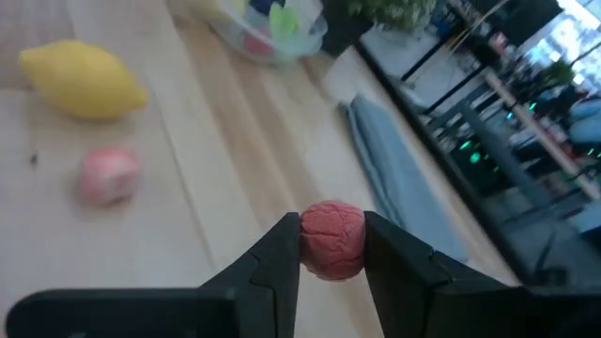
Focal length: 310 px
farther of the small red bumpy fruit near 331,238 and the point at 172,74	The point at 172,74.
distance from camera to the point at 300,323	20 cm.
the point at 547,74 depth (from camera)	267 cm.
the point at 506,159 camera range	256 cm.
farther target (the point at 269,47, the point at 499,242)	The point at 499,242.
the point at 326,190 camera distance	30 cm.
